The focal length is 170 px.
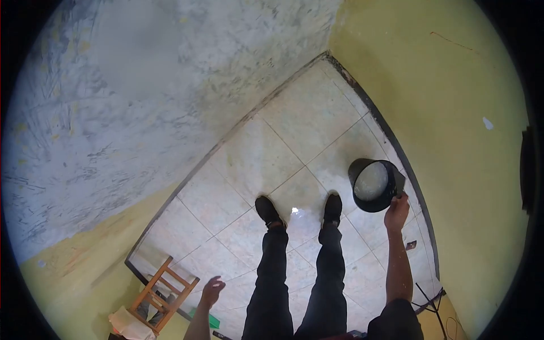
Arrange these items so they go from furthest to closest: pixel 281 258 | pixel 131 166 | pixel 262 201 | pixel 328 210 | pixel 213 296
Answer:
pixel 262 201 → pixel 328 210 → pixel 281 258 → pixel 213 296 → pixel 131 166

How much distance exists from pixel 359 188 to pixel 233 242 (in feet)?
2.878

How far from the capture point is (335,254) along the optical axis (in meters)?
0.696

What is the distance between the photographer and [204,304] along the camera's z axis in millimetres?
422

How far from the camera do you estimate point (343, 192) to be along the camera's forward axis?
877 mm

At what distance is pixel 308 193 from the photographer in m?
0.926

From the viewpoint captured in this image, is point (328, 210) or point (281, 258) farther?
point (328, 210)

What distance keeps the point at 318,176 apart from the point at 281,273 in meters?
0.517

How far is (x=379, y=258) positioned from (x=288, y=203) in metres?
0.818

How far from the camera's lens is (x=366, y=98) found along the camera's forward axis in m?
0.699

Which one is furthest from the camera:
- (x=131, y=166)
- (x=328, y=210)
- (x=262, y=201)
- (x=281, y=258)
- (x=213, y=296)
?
(x=262, y=201)

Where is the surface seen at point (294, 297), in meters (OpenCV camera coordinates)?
(0.214, 1.058, 1.153)

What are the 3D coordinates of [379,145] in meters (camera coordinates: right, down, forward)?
(0.586, -0.134, 0.778)

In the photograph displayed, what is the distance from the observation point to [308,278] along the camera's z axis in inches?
43.11

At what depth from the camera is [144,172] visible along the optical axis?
413 mm

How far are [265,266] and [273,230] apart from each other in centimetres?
19.8

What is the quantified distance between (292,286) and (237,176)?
0.968 m

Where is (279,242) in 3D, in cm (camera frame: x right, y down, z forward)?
(5.5, 35.2, 79.7)

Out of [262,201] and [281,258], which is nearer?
[281,258]

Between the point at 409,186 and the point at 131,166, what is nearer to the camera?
the point at 131,166

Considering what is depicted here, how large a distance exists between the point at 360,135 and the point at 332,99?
0.770ft

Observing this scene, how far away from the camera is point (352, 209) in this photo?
0.892m

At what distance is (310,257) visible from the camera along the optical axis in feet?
3.382
